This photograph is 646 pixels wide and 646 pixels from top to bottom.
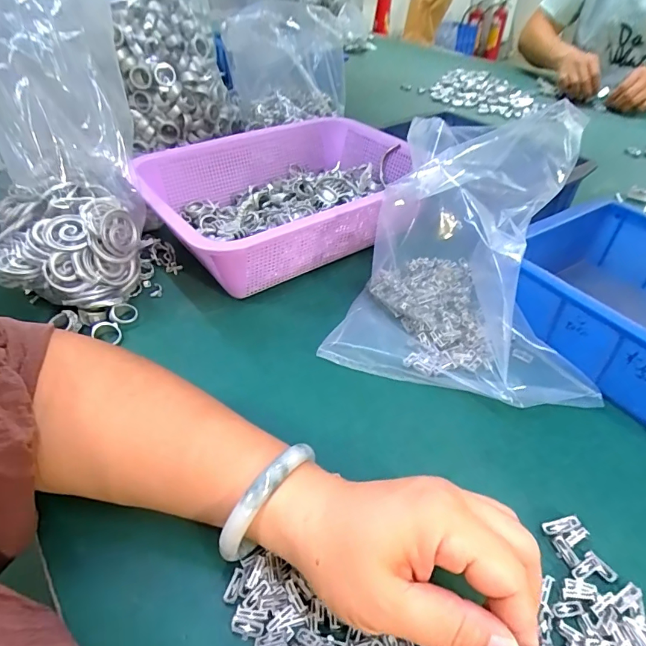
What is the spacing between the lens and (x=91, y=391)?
0.24 m

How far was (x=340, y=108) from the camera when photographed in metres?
0.65

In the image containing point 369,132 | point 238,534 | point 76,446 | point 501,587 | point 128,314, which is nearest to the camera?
point 501,587

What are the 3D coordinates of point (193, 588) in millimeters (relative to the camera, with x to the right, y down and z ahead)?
(-70, 144, 237)

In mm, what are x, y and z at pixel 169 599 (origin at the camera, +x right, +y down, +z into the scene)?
(-82, 147, 233)

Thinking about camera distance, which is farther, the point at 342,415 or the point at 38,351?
the point at 342,415

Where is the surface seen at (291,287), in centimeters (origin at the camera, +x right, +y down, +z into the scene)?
(-3.2, -3.6, 44.2)

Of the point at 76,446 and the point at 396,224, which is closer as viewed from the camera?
the point at 76,446

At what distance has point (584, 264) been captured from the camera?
0.47 m

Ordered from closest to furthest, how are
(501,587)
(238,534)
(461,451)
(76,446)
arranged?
(501,587) → (238,534) → (76,446) → (461,451)

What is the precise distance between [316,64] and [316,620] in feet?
2.10

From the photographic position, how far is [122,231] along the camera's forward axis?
383 mm

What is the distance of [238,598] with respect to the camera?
0.756 ft

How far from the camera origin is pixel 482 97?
887mm

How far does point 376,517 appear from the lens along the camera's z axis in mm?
185

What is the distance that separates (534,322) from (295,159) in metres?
0.36

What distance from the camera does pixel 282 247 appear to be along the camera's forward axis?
0.39m

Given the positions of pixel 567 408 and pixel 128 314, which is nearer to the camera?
pixel 567 408

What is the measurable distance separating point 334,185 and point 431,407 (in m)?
0.29

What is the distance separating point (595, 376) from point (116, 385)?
1.110ft

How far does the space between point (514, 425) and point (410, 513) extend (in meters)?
0.17

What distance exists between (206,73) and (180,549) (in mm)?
543

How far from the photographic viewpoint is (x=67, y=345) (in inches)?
10.35
